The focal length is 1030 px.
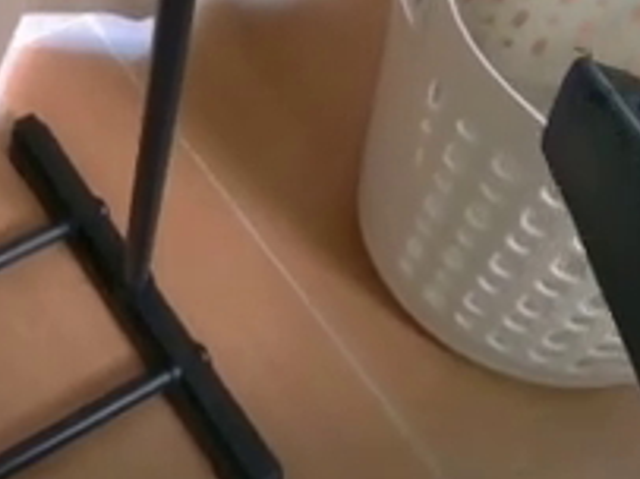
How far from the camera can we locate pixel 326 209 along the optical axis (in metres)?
0.982

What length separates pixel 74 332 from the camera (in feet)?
2.815

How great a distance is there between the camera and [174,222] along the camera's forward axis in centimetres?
93.9

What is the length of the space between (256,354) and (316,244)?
0.420 ft

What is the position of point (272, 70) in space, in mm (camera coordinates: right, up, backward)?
(-48, 173, -1064)

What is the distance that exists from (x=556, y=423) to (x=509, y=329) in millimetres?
121

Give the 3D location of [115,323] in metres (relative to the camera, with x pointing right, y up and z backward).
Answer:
(-0.172, -0.072, -0.870)

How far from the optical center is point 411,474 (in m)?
0.861

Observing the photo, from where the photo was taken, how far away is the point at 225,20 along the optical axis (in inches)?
42.85

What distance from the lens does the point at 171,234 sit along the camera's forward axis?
3.049ft

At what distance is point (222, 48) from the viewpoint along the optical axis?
3.501 ft

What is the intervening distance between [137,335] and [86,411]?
0.082m

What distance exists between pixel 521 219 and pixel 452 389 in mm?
234

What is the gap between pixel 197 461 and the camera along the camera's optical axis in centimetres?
82.3

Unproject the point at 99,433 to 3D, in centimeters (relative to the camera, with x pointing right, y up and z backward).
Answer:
(-17.4, -15.5, -81.7)

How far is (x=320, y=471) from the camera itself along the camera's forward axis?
0.845 m

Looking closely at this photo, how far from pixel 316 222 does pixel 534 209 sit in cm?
30.3

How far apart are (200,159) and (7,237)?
7.93 inches
